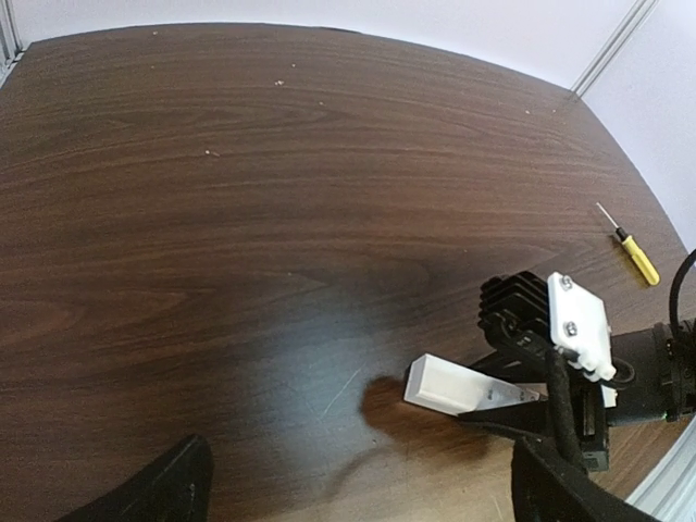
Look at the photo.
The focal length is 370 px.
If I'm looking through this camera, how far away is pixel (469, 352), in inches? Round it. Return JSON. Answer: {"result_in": 11}
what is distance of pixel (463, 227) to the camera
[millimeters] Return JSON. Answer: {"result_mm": 337}
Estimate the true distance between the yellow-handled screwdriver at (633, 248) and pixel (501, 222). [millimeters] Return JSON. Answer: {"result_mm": 246}
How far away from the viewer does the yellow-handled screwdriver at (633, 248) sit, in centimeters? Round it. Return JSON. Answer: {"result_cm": 42}
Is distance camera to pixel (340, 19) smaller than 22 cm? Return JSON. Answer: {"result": false}
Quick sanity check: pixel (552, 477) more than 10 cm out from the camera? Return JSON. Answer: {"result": false}
